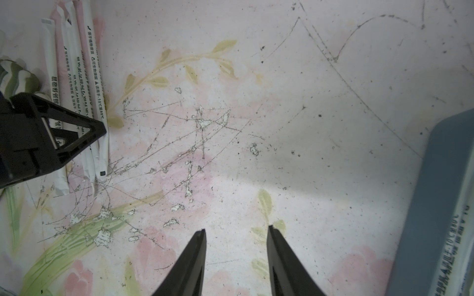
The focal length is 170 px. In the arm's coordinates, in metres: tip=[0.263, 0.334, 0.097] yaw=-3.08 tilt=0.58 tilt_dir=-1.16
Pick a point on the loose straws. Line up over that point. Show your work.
Loose straws: pixel (94, 76)
Where the gripper would land: (253, 203)
Gap right in the image ≈ -0.217 m
Gap up in the image ≈ 0.149 m
Image right, in the arm's axes = (cos(yaw), sin(yaw)) = (cos(-3.08), sin(-3.08)) = (-0.998, -0.062)
Image up, in the arm's axes = (-sin(yaw), cos(yaw)) = (0.062, -0.998)
Move = gap right × image right + gap up × image up = -0.217 × (-0.998, -0.062) + 0.149 × (0.062, -0.998) = (0.226, -0.135) m
Goal = tip + move = (0.263, 0.334) + (0.226, -0.135) = (0.489, 0.199) m
Distance to move = √(0.226² + (-0.135)²) = 0.263 m
Lined up before moving (within 0.02 m)? 0.263 ≥ 0.02, so no
